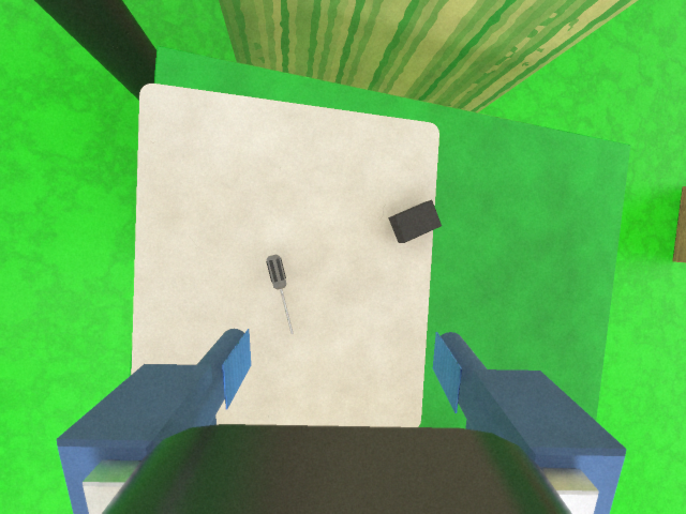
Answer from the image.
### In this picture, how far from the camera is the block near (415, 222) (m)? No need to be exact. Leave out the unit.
0.36

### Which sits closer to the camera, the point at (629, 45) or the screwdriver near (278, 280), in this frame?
screwdriver near (278, 280)

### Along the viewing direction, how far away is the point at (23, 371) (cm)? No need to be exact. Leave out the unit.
88

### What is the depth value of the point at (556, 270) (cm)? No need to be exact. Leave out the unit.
43

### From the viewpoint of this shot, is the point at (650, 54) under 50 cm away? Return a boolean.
False

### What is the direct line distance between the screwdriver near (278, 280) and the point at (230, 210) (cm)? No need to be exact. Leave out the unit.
10

